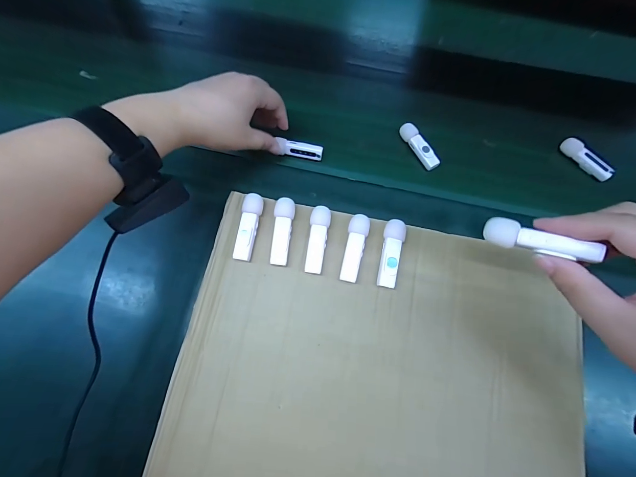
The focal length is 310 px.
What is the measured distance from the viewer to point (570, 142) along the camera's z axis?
38.7cm

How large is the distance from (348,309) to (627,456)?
0.971ft

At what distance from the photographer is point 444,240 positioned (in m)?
0.304

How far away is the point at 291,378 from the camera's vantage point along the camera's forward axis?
0.900ft

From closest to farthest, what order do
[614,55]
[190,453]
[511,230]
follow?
[511,230] → [190,453] → [614,55]

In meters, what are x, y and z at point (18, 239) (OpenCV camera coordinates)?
(-0.178, 0.001, 0.185)

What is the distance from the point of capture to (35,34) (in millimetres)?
680

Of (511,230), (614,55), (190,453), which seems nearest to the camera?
(511,230)

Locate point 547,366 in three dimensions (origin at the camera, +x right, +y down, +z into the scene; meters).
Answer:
(0.202, 0.112, 0.275)

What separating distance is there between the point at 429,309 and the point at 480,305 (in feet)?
0.158

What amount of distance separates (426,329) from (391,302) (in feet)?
0.126

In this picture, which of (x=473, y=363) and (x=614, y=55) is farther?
(x=614, y=55)

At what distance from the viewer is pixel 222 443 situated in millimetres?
258

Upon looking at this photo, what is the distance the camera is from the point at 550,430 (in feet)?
0.849

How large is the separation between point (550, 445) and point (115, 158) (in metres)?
0.410

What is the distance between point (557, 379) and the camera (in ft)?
0.890

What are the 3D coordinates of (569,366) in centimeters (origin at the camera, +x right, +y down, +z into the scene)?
(22.1, 11.2, 27.4)

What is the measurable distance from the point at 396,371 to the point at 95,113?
31.4 centimetres

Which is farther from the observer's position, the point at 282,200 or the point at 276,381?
the point at 282,200

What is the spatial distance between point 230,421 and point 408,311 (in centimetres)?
18.1

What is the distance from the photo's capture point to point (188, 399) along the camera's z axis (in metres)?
0.268

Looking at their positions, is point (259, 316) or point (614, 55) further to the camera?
point (614, 55)

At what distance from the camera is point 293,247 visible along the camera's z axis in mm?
306
